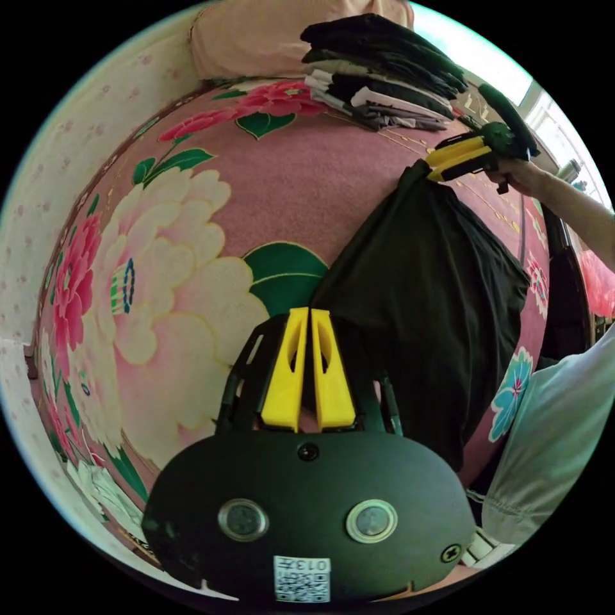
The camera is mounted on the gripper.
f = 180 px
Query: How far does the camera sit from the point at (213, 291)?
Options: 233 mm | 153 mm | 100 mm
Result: 233 mm
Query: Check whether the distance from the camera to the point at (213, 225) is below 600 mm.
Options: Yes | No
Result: Yes
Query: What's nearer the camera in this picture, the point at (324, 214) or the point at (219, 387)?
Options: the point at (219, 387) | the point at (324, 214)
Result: the point at (219, 387)
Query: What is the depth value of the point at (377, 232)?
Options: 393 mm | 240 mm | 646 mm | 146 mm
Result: 240 mm
